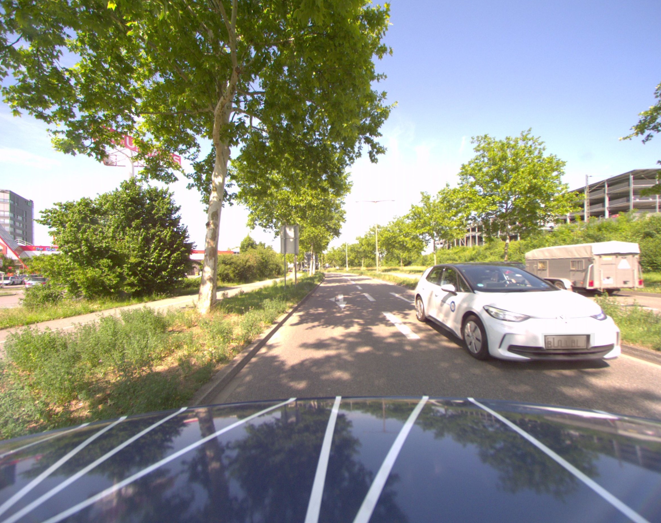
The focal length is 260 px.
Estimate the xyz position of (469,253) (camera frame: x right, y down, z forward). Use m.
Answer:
(32.64, -1.88, 58.90)

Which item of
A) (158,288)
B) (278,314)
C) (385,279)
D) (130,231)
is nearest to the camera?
(278,314)

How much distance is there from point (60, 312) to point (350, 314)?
35.3ft

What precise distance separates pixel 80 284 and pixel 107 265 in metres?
1.16

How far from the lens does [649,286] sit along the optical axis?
8673mm

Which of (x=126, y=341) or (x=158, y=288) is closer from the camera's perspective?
(x=126, y=341)

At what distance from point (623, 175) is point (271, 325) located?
89.7 meters

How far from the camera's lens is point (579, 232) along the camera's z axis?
33379 mm

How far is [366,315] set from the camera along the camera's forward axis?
8.45 metres

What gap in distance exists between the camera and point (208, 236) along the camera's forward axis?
7.27 m

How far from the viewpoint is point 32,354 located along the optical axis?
13.1 ft

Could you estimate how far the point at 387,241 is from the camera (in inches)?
2028

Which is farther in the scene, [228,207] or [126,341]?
[228,207]

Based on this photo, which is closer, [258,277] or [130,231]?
[130,231]

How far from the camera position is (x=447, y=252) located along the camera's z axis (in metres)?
68.5

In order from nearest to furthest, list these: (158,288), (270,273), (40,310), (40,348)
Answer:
(40,348), (40,310), (158,288), (270,273)

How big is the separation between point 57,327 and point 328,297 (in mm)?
10170

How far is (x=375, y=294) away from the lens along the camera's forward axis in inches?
570

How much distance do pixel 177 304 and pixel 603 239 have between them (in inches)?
1476

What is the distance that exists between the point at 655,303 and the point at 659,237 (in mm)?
21011

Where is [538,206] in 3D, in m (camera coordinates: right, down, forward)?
(16.37, -4.32, 19.74)

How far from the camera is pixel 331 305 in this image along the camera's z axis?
36.1ft

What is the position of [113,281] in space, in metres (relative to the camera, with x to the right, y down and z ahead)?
(-9.77, 0.93, 11.96)
